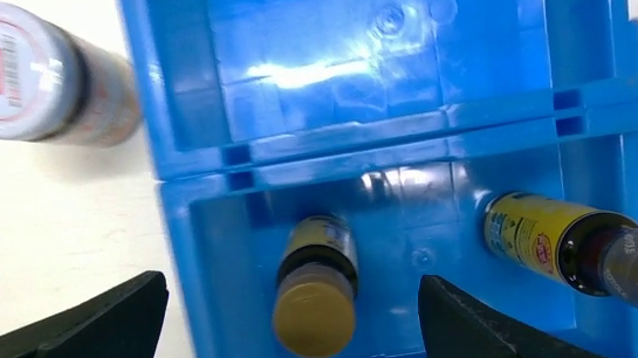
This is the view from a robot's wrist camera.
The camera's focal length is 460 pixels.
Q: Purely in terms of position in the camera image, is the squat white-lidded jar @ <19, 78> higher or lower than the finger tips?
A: higher
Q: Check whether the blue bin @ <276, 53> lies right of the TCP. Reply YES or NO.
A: NO
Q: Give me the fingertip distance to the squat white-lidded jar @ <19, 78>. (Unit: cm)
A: approximately 16.4 centimetres
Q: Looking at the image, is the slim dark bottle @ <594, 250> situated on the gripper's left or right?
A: right
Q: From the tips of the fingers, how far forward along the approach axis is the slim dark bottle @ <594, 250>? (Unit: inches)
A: approximately 1.0 inches
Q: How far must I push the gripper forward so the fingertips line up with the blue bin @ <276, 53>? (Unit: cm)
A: approximately 19.0 centimetres
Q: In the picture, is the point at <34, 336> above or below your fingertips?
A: below
